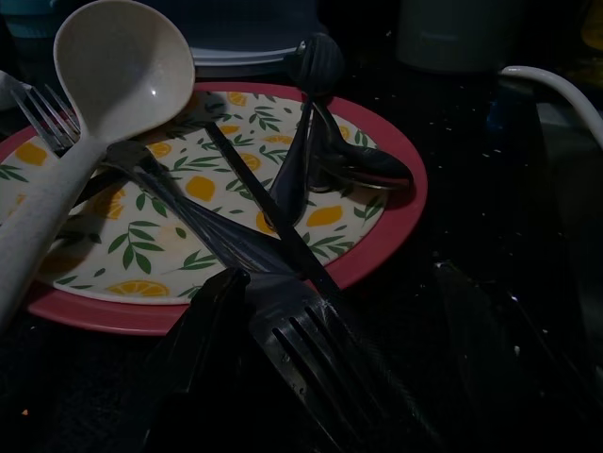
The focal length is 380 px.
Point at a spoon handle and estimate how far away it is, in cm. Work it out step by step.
Pixel: (28, 231)
Edge pixels: (12, 214), (53, 237)
Size in the image = sqrt((53 - 12)**2 + (237 - 214)**2) = 47 px
True size ~ 1.6 cm
Distance from the camera = focal length * true size / size in the image = 380 * 1.6 / 47 = 12.9 cm
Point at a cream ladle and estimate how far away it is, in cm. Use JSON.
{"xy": [124, 66], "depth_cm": 22.1}
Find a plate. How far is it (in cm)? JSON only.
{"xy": [72, 309], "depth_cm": 11.9}
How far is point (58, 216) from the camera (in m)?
0.14
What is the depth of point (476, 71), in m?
0.34
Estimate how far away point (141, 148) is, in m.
0.19
